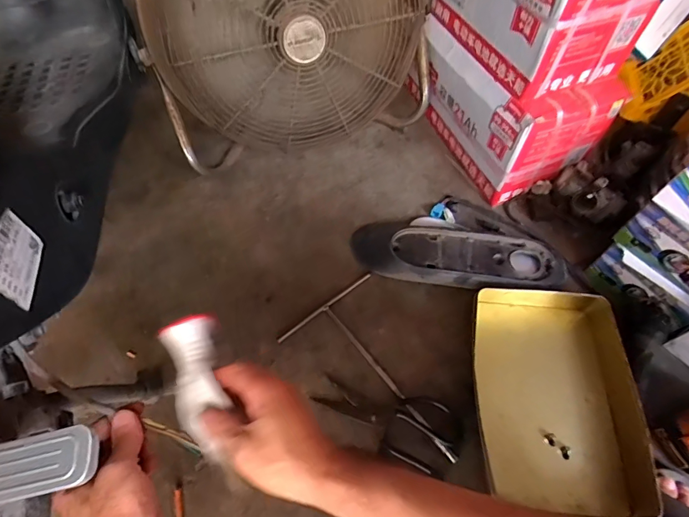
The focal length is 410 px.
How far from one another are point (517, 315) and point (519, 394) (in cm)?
12.5

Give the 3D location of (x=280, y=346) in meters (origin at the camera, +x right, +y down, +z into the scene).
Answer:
(-0.102, 0.142, 0.658)

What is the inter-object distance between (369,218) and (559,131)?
353 millimetres

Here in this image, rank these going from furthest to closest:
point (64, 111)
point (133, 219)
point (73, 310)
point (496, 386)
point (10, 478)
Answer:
point (133, 219)
point (73, 310)
point (496, 386)
point (64, 111)
point (10, 478)

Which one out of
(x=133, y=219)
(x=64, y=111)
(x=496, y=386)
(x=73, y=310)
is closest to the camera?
(x=64, y=111)

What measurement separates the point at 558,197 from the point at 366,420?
55.5 centimetres

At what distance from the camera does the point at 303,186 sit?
0.84 metres

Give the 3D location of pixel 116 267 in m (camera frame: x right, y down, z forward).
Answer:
(-0.418, 0.016, 0.747)

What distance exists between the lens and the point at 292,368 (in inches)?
25.38

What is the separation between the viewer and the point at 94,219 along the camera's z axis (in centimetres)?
54.0

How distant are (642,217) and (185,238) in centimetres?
75.6

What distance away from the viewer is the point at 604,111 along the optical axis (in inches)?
27.03

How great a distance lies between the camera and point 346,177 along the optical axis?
0.84 m

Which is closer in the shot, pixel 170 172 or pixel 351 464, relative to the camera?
pixel 351 464

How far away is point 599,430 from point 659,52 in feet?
2.09

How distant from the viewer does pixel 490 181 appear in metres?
0.80

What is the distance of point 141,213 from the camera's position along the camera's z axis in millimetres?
796

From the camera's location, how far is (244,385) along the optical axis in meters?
0.34

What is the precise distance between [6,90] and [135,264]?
318 millimetres

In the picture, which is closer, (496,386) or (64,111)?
(64,111)

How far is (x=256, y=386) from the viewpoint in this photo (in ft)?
1.11

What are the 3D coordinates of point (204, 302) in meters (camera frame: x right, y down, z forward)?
(-0.242, 0.075, 0.705)

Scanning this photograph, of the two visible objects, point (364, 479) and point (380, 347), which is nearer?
point (364, 479)
